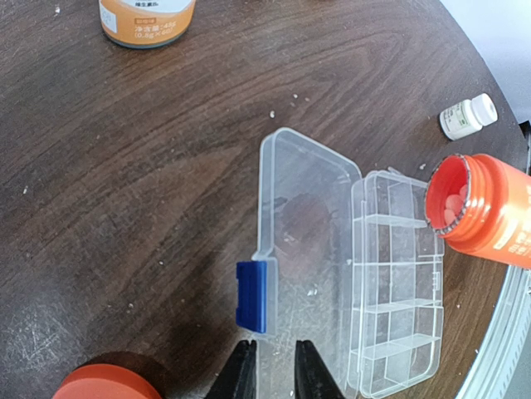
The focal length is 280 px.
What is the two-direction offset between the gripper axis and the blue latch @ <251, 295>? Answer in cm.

Move the gripper 0.8 cm left and 2.2 cm up.

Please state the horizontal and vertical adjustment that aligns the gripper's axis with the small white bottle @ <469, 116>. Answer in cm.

You'd move 16.3 cm right and 7.9 cm up.

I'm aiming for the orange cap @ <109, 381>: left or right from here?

left

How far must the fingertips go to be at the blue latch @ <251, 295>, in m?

Distance is 0.025 m.

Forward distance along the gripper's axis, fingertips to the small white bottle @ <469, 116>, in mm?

141 mm in the pointing direction.

